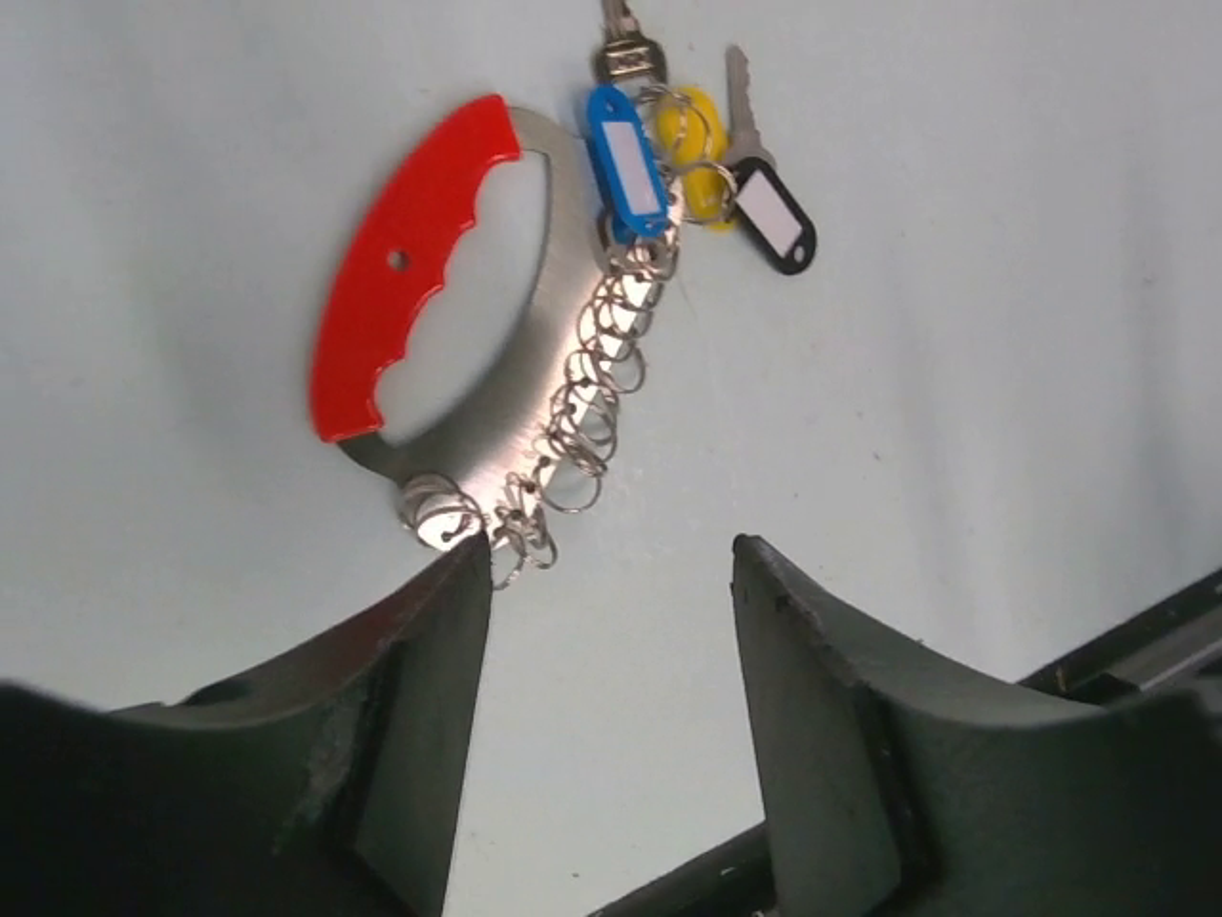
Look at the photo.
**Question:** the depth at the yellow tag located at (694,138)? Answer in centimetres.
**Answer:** 25.2 cm.

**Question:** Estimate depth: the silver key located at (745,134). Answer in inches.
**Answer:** 10.2 in.

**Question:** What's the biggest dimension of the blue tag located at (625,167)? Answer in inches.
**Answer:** 1.9 in.

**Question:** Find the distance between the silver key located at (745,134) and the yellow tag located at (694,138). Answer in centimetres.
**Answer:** 2.1 cm.

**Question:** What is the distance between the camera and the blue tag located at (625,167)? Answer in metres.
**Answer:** 0.239 m.

